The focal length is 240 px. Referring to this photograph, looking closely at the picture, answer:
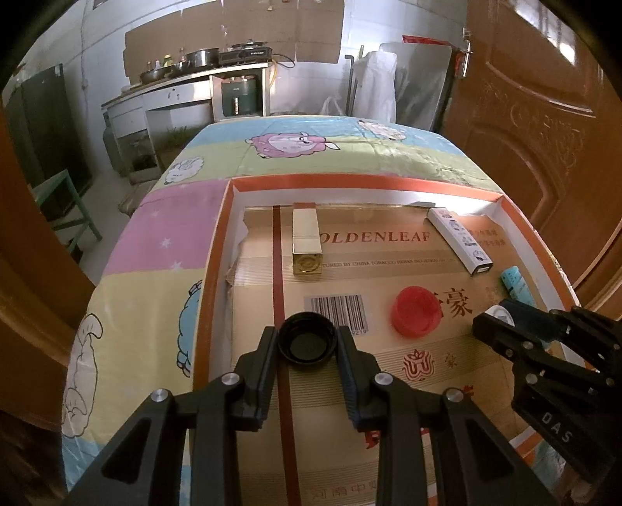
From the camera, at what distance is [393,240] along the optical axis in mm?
182

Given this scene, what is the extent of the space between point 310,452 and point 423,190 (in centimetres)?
22.5

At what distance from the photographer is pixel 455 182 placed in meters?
0.275

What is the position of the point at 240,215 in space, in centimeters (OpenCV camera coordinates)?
(-5.7, -4.7, 19.0)

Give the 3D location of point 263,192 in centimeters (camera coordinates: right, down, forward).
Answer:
(-3.8, -6.6, 18.8)

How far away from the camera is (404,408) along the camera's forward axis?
6.1cm

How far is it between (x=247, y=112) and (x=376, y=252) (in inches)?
61.88

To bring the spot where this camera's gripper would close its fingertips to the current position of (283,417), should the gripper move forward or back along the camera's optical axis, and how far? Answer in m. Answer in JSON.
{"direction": "back", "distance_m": 0.028}

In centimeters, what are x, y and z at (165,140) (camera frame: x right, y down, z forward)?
(-106.9, -98.2, 134.6)

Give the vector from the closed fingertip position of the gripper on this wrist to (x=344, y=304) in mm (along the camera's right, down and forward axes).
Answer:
(22, -15, 11)

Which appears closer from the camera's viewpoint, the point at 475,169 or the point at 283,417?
the point at 283,417

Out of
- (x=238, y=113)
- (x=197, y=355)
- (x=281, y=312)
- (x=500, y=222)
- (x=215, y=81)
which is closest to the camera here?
(x=197, y=355)

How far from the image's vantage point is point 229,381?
7.5 centimetres

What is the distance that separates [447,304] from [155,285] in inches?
8.14

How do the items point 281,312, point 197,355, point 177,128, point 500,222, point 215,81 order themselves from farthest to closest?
point 177,128 > point 215,81 > point 500,222 > point 281,312 > point 197,355

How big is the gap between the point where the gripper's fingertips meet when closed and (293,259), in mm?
45

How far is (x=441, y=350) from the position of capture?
0.125m

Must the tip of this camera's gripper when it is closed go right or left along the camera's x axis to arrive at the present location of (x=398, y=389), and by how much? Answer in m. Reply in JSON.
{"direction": "right", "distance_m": 0.031}

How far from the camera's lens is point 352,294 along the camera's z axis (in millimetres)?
146

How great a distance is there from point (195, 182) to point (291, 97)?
1785mm

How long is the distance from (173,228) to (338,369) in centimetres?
17.5

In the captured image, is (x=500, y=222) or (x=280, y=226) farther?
(x=500, y=222)

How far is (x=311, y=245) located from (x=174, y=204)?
0.524 ft

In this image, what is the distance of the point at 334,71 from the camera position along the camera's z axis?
1.353 metres

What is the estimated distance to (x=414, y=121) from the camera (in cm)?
111.6

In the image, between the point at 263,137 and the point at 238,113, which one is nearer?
the point at 263,137

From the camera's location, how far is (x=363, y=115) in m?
1.115
